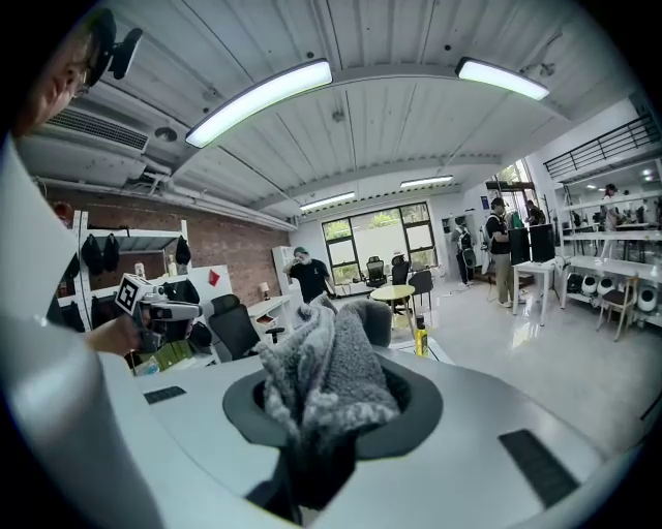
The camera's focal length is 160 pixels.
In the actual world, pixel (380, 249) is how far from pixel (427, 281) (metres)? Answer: Around 2.66 m
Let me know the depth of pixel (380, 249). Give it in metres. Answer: Around 5.08 m
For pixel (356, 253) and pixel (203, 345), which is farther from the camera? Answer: Pixel (356, 253)
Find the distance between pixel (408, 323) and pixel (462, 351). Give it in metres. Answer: Around 0.81 m
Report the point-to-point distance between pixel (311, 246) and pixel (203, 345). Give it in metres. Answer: Around 4.28 m
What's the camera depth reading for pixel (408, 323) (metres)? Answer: Around 1.99 m
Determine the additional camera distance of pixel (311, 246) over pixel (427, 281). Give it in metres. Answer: Around 2.65 m
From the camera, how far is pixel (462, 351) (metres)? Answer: Around 1.44 m
